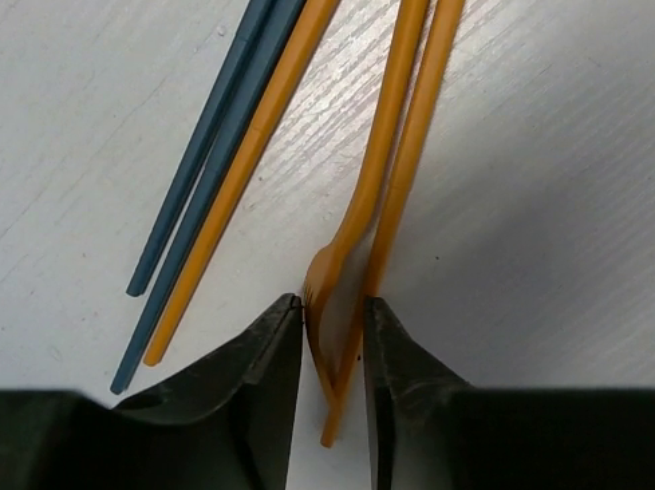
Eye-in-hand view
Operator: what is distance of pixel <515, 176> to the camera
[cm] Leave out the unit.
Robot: 13.6
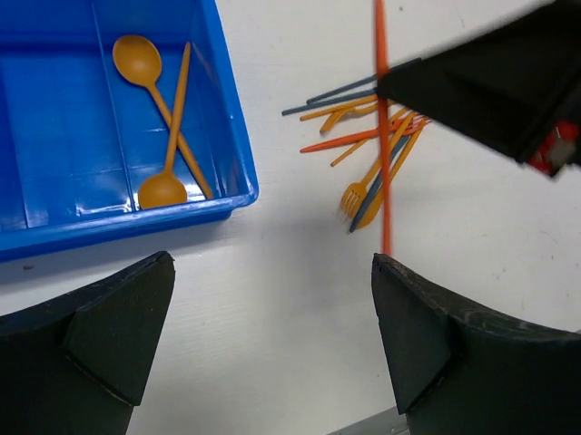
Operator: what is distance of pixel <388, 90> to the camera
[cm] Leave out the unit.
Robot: 19.0
